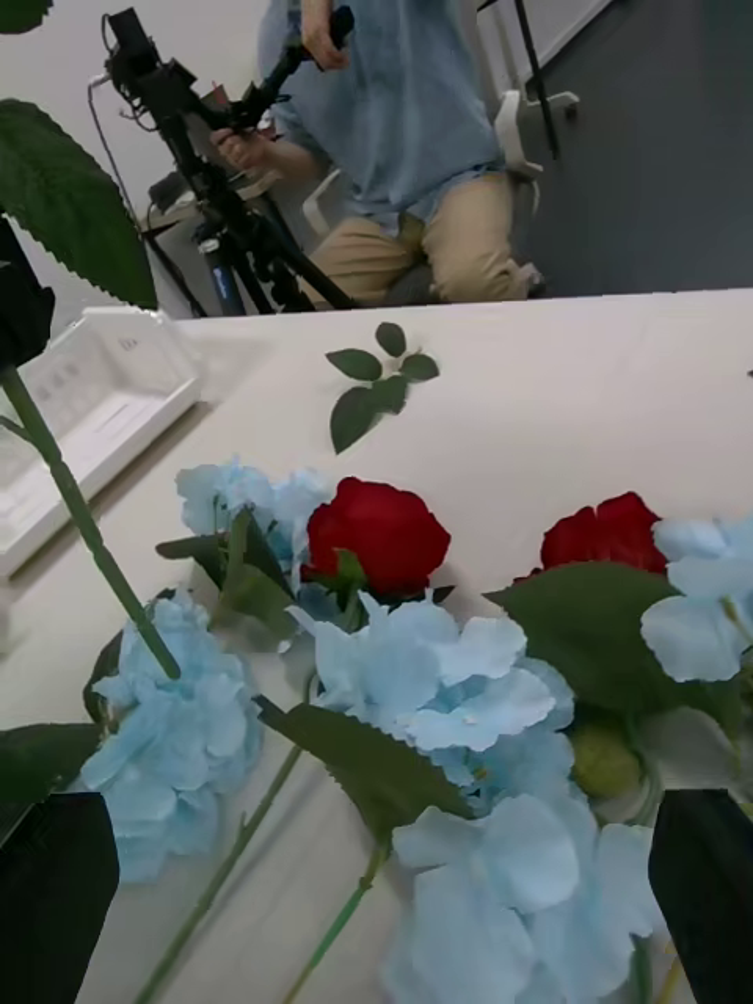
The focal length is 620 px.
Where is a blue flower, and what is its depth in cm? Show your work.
Location: (163, 775)
Opposite edges: (125, 630), (211, 844)
Size in pixels = √((211 - 125)² + (844 - 630)²) = 231 px
Physical size ≈ 12.9 cm
Depth = focal length · physical size / size in pixels = 620 · 12.9 / 231 = 34.6 cm
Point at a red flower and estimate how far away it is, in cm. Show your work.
Location: (396, 542)
Opposite edges: (311, 520), (444, 556)
Size in pixels = √((444 - 311)² + (556 - 520)²) = 138 px
Physical size ≈ 8.2 cm
Depth = focal length · physical size / size in pixels = 620 · 8.2 / 138 = 36.8 cm
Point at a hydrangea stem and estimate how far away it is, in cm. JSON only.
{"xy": [344, 918], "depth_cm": 27.7}
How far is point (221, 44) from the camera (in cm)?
210.6
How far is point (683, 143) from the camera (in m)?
2.31
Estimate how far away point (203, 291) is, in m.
2.52
